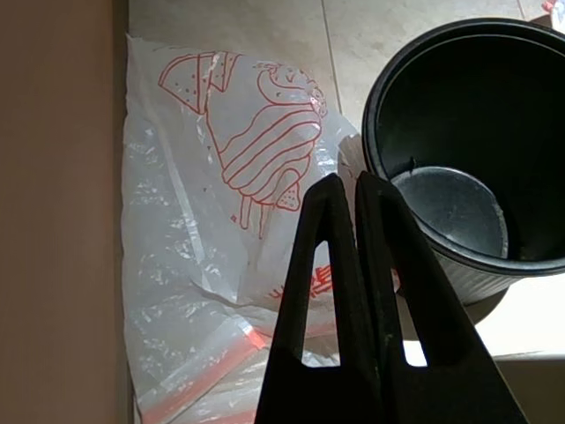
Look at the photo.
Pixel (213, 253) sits 25.2 inches from the camera.
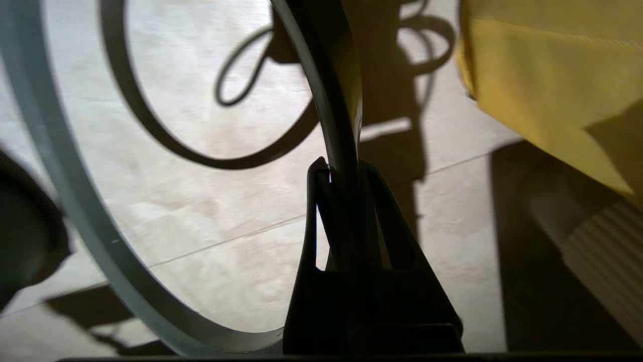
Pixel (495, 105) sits 12.9 inches from the camera.
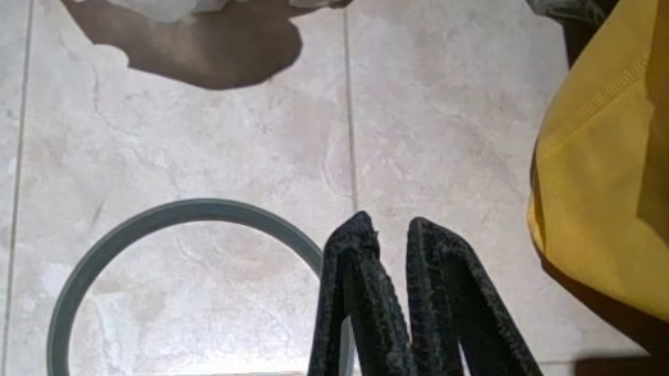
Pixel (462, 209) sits 29.7 inches from the camera.
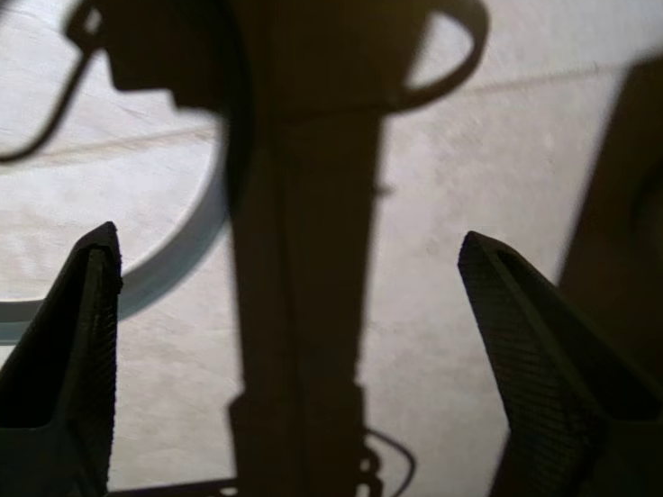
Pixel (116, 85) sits 9.7 inches from the camera.
